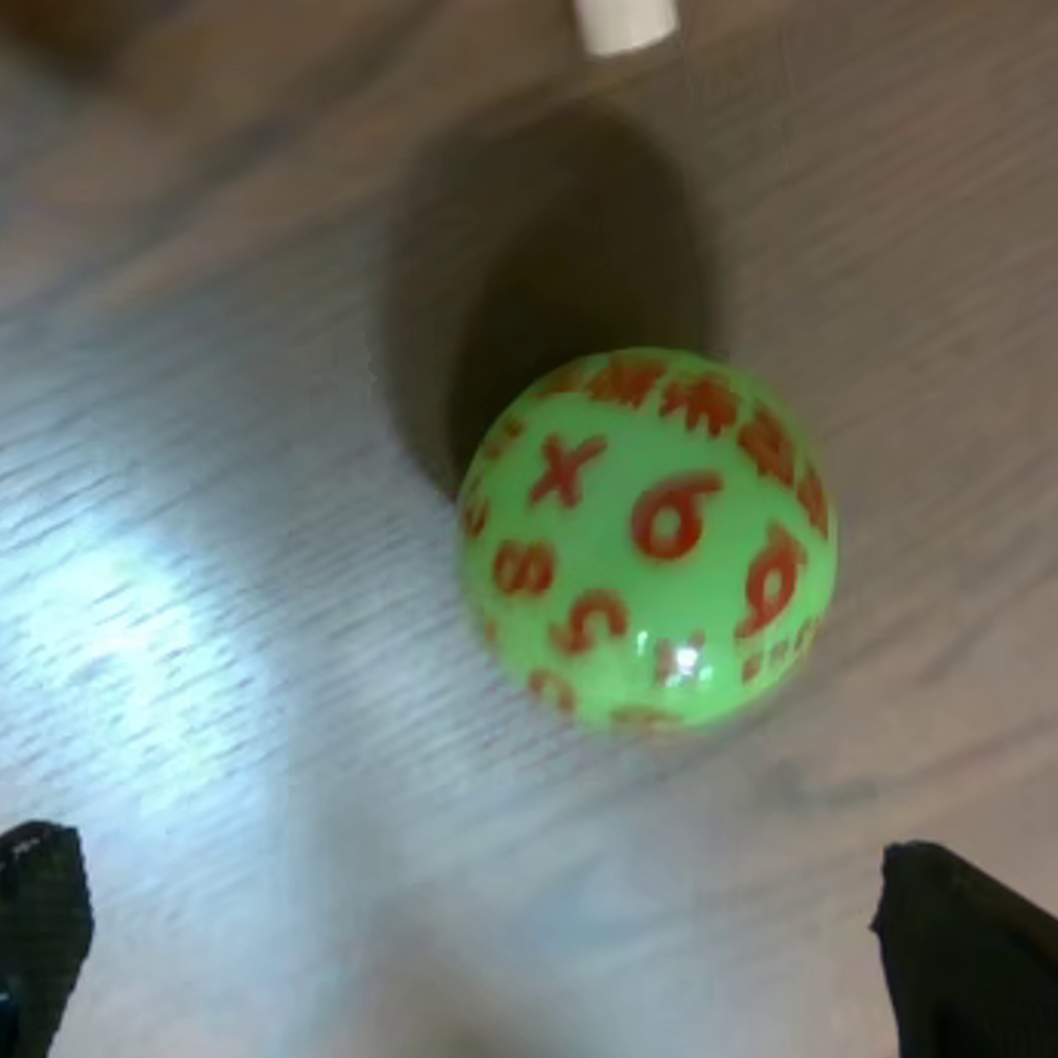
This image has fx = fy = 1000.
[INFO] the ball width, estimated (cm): 5.9
